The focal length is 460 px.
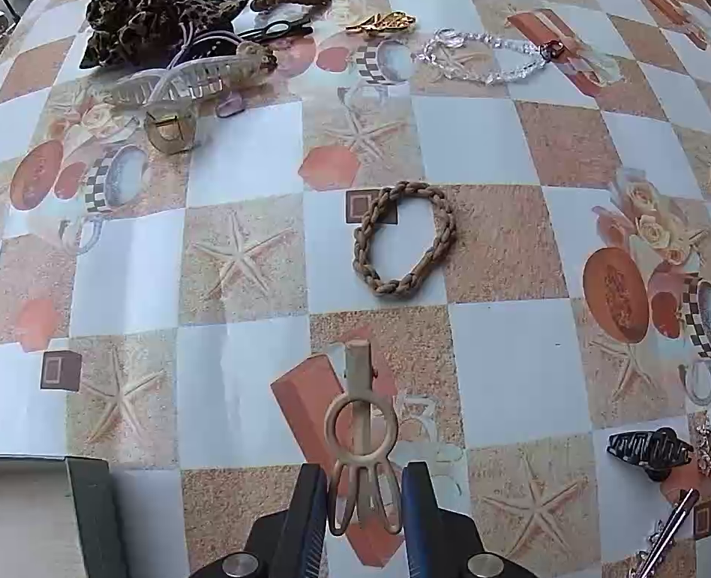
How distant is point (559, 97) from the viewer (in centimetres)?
27.1

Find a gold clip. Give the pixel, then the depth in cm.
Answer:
(379, 24), 28.8 cm

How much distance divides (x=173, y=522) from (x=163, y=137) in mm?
206

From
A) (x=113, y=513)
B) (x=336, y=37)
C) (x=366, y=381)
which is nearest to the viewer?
(x=366, y=381)

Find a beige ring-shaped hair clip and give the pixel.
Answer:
(361, 431)

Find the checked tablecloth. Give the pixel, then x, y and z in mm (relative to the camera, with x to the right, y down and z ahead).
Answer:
(248, 191), at (-57, -53, 239)

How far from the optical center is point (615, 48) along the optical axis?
29.9 centimetres

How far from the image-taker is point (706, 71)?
30.3cm

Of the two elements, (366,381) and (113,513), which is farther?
(113,513)

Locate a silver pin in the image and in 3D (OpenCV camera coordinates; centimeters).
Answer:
[668,537], at (15.8, 11.7, 16.7)

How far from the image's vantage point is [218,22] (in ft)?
0.881

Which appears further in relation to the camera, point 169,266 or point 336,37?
point 336,37

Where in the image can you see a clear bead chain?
(488,52)

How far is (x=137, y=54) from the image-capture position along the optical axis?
10.46 inches

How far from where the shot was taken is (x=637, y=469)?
18.7 centimetres

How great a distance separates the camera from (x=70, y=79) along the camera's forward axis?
27.8cm

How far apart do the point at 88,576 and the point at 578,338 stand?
0.813ft

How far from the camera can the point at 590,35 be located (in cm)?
30.3

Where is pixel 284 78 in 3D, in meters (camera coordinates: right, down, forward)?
(-0.045, -0.135, 0.271)

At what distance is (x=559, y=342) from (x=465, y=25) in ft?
0.783

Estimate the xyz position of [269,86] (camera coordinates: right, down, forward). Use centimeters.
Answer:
(-5.3, -12.8, 26.8)

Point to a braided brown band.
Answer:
(406, 240)

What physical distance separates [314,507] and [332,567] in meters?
0.103
